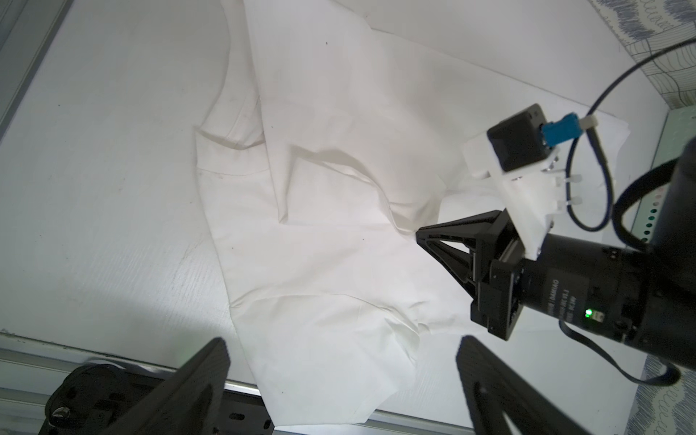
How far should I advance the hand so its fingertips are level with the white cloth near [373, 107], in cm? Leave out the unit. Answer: 26.2
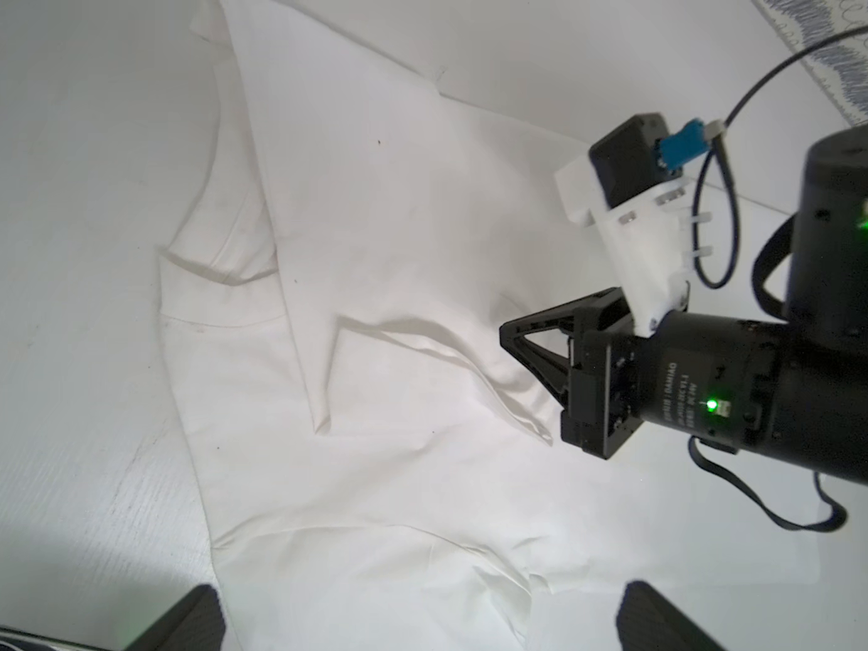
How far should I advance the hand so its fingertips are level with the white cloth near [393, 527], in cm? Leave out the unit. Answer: 16.5
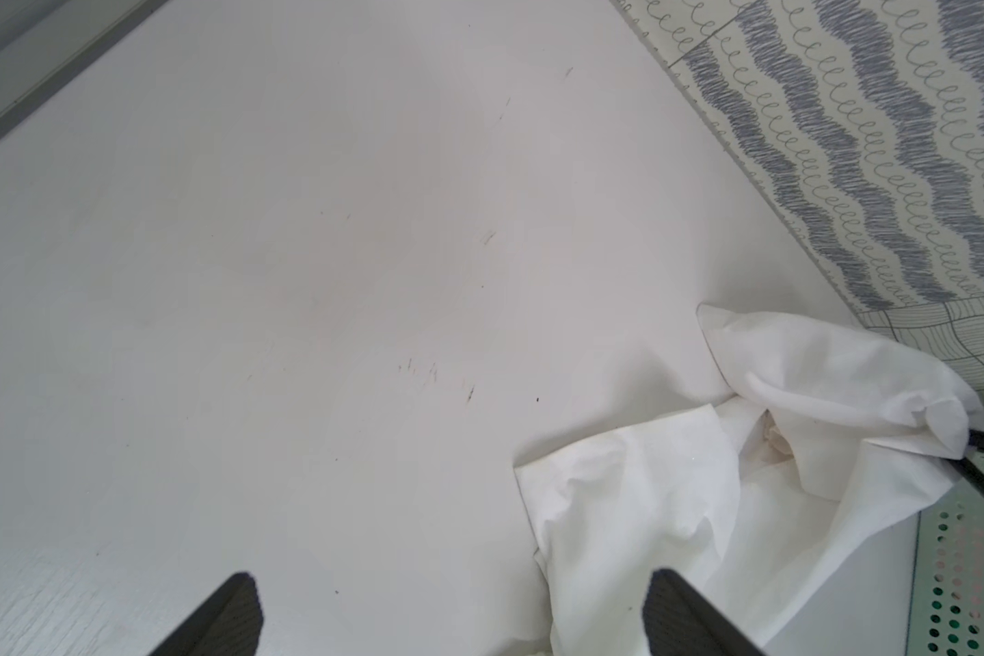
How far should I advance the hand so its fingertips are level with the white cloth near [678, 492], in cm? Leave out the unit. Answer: 20.4
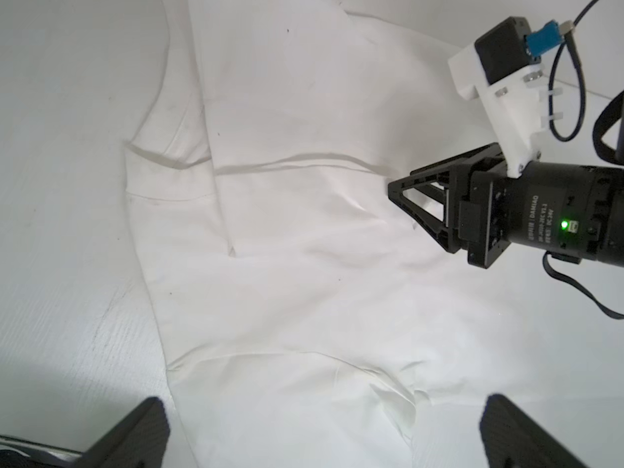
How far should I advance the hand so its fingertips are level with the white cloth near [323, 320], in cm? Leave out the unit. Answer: 18.6
